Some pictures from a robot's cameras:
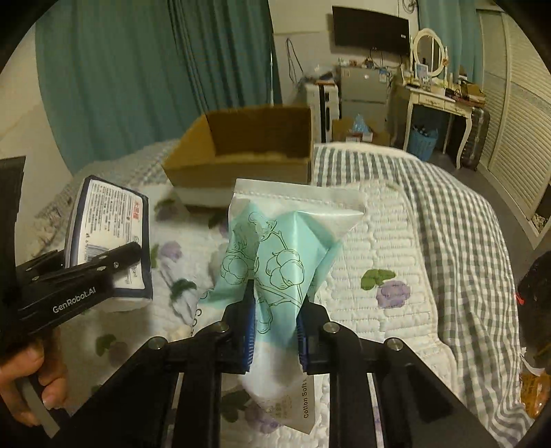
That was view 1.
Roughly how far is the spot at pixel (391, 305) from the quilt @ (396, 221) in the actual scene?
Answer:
134 mm
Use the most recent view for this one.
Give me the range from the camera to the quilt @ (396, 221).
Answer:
286 mm
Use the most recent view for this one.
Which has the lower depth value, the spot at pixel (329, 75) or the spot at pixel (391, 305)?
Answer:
the spot at pixel (391, 305)
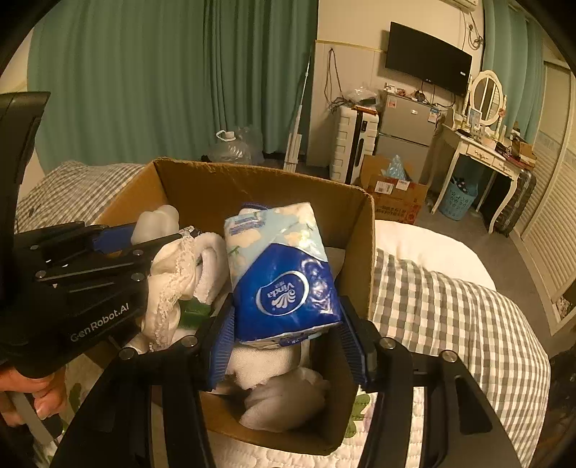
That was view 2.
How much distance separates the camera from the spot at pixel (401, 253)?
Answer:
341 mm
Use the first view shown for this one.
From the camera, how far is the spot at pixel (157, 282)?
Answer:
281 mm
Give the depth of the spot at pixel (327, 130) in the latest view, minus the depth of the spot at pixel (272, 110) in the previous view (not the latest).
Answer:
1331 mm
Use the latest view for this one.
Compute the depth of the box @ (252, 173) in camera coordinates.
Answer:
178 mm
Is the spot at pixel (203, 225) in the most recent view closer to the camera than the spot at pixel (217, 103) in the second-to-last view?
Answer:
yes
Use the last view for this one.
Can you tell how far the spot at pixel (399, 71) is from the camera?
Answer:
1175 mm
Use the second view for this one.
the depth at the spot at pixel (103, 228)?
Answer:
114 mm
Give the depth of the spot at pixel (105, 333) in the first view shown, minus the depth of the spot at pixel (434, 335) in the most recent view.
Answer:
43 mm
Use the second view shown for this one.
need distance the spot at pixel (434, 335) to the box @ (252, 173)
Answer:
240 mm
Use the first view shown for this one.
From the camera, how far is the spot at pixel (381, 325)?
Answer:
204 mm
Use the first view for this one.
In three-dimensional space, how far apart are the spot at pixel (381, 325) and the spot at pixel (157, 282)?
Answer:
312 mm
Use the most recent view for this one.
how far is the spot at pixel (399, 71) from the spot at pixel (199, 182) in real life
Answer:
1856 mm
